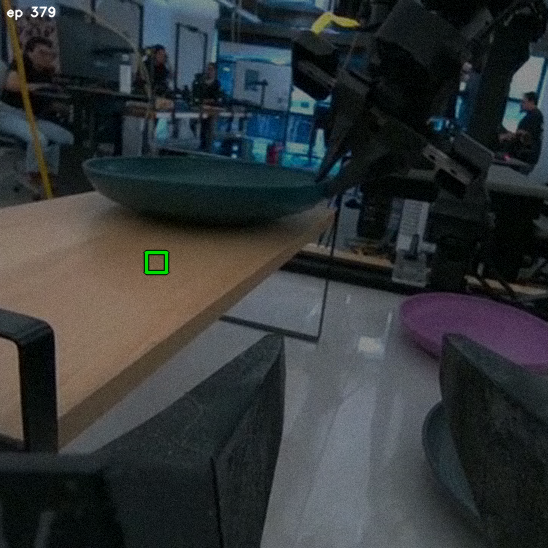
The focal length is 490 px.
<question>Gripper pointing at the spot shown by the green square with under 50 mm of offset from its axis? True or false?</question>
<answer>False</answer>
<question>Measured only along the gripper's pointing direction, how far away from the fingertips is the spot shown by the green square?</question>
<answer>177 mm</answer>
